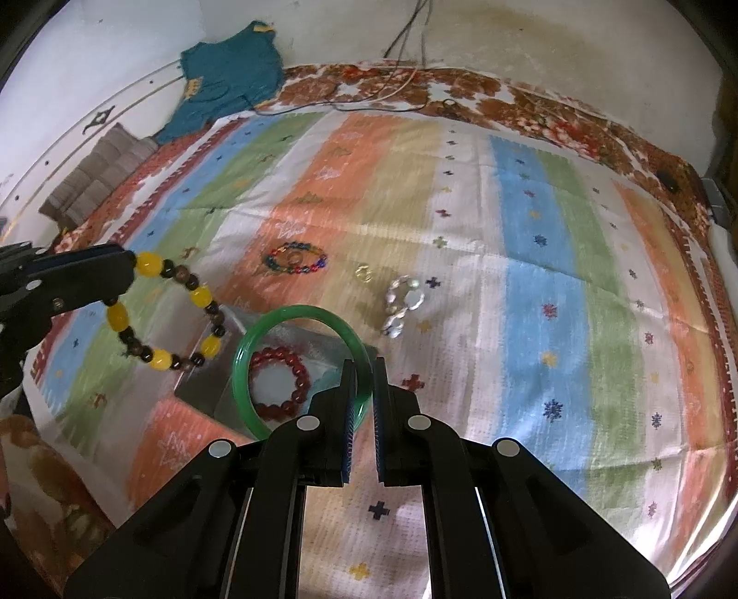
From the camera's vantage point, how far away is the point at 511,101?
586mm

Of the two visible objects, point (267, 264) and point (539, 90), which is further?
point (539, 90)

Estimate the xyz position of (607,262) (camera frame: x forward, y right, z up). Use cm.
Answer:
(31.5, 36.5, 5.9)

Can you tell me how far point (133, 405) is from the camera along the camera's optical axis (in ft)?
0.70

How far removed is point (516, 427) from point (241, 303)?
0.30 meters

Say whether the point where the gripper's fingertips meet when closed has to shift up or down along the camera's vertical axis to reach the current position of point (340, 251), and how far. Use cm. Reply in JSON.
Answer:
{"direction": "up", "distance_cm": 9.6}

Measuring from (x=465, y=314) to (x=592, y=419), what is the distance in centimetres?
18.6

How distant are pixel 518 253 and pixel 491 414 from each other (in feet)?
0.68

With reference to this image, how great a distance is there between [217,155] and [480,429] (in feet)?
2.20

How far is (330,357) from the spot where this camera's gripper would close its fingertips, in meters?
0.11

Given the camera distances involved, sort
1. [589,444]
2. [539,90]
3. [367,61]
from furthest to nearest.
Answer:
[367,61] → [539,90] → [589,444]

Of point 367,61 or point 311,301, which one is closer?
point 311,301

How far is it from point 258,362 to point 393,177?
1.079 feet

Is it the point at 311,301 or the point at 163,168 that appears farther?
the point at 163,168

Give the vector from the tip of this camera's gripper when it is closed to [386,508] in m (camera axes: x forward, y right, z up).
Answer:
(0.048, 0.013, -0.124)

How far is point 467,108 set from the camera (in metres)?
0.58

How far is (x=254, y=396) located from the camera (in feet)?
0.78

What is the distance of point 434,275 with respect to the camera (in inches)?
12.03

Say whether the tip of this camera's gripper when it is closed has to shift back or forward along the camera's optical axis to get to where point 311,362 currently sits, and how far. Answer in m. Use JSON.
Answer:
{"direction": "forward", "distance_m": 0.124}

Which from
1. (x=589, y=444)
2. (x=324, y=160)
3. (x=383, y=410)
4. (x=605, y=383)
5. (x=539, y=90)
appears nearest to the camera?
(x=383, y=410)

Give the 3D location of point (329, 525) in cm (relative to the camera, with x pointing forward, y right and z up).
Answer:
(16.8, -3.0, -17.5)

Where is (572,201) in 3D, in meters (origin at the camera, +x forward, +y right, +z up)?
(0.392, 0.370, 0.180)

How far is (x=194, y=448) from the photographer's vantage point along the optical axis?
7.92 inches

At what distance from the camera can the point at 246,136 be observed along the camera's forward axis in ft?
1.77

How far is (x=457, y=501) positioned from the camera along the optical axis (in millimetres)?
49

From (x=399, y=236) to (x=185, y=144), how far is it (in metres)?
0.68

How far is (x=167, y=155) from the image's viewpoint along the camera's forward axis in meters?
0.55
